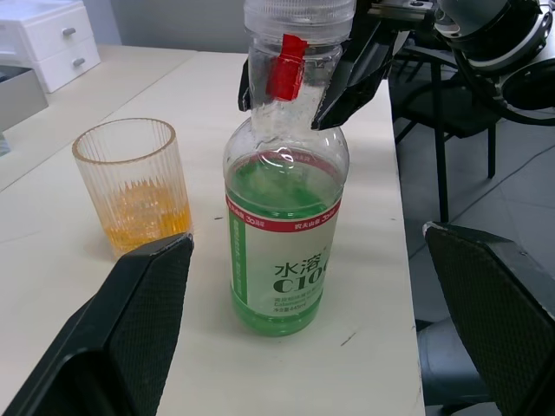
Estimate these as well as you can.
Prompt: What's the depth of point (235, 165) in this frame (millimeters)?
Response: 163 mm.

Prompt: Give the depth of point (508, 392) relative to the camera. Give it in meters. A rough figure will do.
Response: 0.07 m.

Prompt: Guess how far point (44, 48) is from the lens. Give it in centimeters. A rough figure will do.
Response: 51 cm.

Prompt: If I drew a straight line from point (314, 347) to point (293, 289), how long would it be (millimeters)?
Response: 49 mm.

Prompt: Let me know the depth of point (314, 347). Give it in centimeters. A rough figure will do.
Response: 21 cm.

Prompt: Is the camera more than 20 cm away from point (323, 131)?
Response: No.

